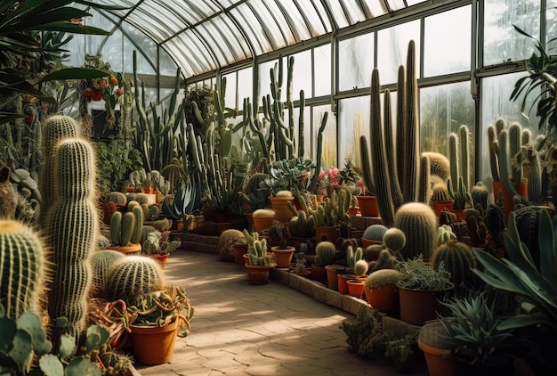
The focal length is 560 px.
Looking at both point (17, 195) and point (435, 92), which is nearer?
point (17, 195)

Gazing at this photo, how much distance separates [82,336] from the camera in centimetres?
296

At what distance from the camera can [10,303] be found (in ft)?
7.04

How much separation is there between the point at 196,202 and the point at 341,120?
116 inches

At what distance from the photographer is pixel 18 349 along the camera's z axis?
2080 millimetres

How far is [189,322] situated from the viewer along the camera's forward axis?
4543mm

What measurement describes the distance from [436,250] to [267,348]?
1.40 m

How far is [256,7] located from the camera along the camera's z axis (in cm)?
1230

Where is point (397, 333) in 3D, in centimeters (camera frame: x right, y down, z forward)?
(86, 105, 402)

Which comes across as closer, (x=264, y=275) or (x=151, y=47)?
(x=264, y=275)

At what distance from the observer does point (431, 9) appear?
7.82 meters

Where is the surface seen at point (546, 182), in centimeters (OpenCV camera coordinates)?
(249, -5, 516)

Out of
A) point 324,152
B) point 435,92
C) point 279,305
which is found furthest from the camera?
point 324,152

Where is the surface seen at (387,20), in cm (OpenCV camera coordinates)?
(169, -261, 866)

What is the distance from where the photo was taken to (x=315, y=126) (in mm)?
10664

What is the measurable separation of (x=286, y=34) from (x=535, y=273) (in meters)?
9.68

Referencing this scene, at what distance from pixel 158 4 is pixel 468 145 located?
10723 mm

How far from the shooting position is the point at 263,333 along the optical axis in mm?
4332

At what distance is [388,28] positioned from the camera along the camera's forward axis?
8.73m

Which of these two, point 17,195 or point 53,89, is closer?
point 17,195

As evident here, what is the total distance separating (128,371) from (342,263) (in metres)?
2.74

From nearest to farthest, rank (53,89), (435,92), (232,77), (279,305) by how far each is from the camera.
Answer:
(279,305) → (53,89) → (435,92) → (232,77)

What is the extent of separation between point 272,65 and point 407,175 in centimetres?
762
